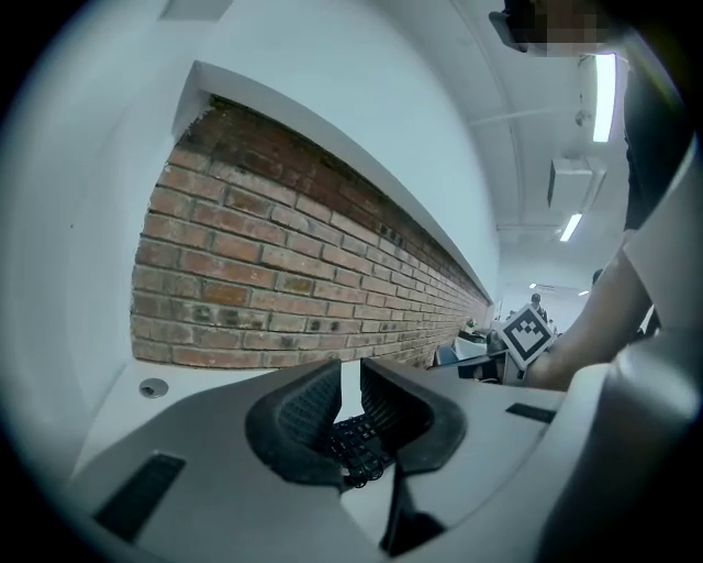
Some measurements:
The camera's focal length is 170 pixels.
| camera depth of pixel column 434, row 287 (millimeters) | 1307 |
| pixel column 354, row 176 distance from viewpoint (millimeters) | 654 |
| pixel column 385, row 150 depth (millimeters) | 512 |
| pixel column 381, row 162 or pixel column 372, row 255 farther away | pixel column 372, row 255 |
